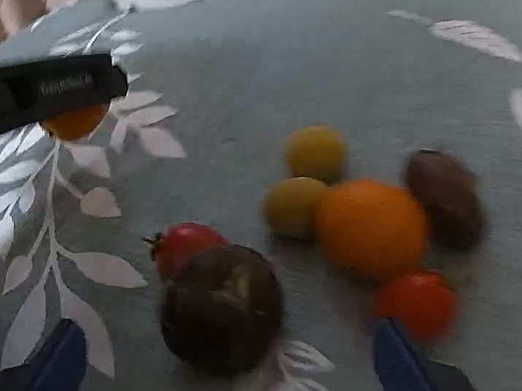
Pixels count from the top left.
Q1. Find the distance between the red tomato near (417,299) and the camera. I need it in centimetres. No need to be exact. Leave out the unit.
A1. 13

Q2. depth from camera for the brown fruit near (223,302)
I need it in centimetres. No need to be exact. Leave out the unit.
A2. 14

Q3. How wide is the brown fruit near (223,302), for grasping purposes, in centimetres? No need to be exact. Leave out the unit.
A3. 4

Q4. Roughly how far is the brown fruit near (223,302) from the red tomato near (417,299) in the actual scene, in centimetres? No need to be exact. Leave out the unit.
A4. 6

